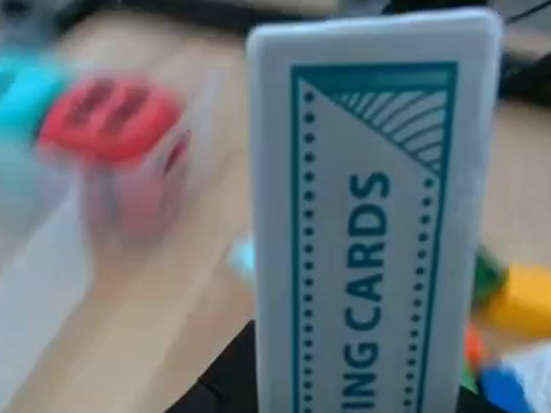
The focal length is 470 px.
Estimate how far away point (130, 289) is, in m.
0.312
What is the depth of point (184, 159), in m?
0.333
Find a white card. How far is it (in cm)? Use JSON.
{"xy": [373, 87], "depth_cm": 4.0}
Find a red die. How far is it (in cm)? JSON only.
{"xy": [114, 115], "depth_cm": 29.6}
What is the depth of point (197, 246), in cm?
33.8
